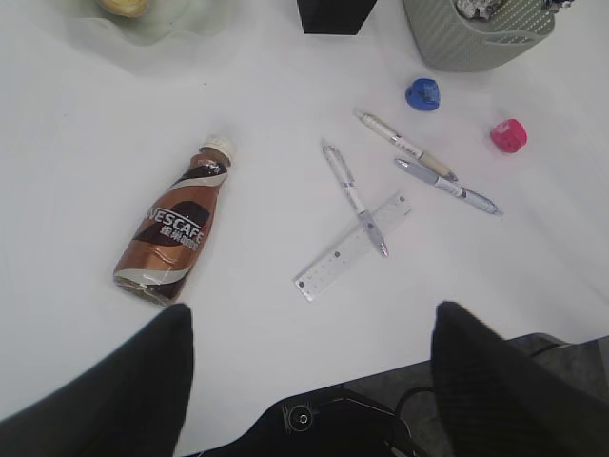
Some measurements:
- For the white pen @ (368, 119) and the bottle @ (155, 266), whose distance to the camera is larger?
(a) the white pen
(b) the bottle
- a
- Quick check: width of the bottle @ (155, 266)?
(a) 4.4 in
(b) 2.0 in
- b
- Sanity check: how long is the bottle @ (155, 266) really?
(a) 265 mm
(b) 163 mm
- b
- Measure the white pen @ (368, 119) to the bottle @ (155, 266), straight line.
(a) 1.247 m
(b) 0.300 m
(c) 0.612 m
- b
